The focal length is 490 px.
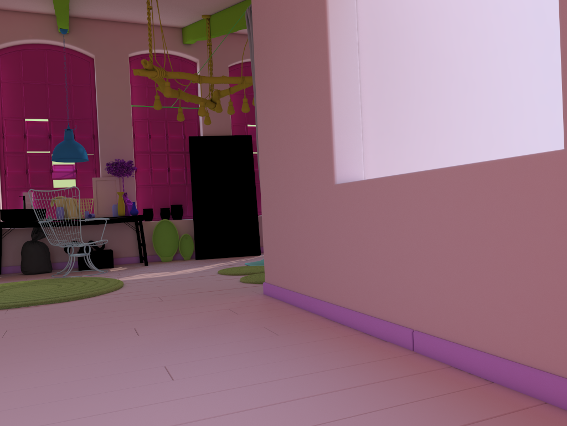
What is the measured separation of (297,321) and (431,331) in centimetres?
113

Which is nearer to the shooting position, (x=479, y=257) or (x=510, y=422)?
(x=510, y=422)

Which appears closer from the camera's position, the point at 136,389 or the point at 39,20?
the point at 136,389

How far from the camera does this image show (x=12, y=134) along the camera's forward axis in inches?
312

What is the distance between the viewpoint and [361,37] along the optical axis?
11.3ft

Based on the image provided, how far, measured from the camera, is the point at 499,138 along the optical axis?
12.9ft

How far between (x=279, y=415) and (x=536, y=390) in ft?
3.23

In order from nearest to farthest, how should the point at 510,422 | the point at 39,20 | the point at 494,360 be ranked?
the point at 510,422 → the point at 494,360 → the point at 39,20

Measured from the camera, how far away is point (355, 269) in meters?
3.07

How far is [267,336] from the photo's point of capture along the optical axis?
3.01m

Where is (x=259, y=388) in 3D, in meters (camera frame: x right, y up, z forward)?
(-0.10, -0.73, 2.13)

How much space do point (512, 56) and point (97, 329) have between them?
384cm

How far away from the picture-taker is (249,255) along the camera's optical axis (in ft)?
28.5

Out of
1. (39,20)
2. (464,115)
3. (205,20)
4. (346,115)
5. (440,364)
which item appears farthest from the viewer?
(39,20)

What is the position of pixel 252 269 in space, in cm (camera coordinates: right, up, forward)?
(-41, -66, 640)

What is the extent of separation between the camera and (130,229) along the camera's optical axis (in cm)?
843

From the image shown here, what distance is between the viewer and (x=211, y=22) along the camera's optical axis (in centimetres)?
702

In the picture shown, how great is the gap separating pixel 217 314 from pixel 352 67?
6.73ft

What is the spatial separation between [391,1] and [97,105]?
6.12m

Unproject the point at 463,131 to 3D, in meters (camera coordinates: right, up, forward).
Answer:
(1.40, 0.68, 3.80)

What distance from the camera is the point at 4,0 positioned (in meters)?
6.71

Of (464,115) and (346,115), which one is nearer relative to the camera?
(346,115)

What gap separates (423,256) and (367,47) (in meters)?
1.72
